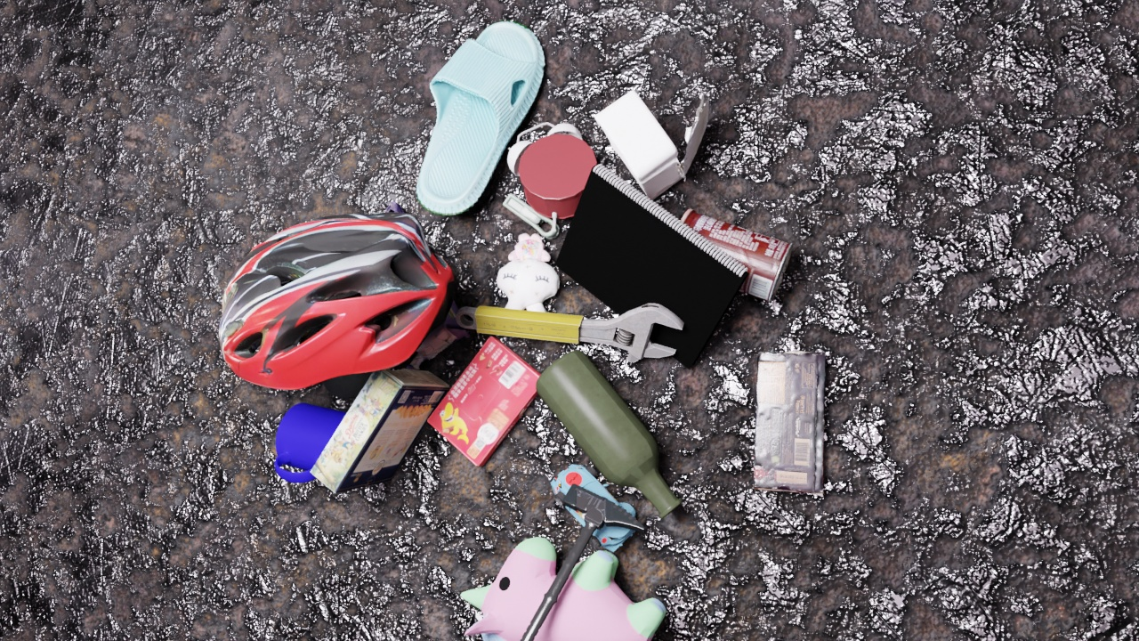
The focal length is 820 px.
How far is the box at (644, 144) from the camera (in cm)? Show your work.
Edge pixels: (621, 160), (707, 99)
Physical size across the line of sight ~ 12.0 cm
Size in pixels = sqrt((707 - 621)**2 + (160 - 99)**2) = 105 px
Depth = focal length * physical size / size in pixels = 820 * 12.0 / 105 = 93.7 cm
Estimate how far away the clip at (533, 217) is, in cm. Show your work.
Edge pixels: (502, 203), (559, 230)
Physical size across the line of sight ~ 7.7 cm
Size in pixels = sqrt((559 - 502)**2 + (230 - 203)**2) = 63 px
Depth = focal length * physical size / size in pixels = 820 * 7.7 / 63 = 100.2 cm
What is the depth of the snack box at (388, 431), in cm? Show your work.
Edge pixels: (416, 370), (336, 492)
Physical size across the line of sight ~ 17.1 cm
Size in pixels = sqrt((416 - 336)**2 + (492 - 370)**2) = 146 px
Depth = focal length * physical size / size in pixels = 820 * 17.1 / 146 = 96.0 cm
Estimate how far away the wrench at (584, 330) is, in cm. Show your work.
Edge pixels: (458, 324), (683, 321)
Physical size across the line of sight ~ 26.0 cm
Size in pixels = sqrt((683 - 458)**2 + (324 - 321)**2) = 225 px
Depth = focal length * physical size / size in pixels = 820 * 26.0 / 225 = 94.8 cm
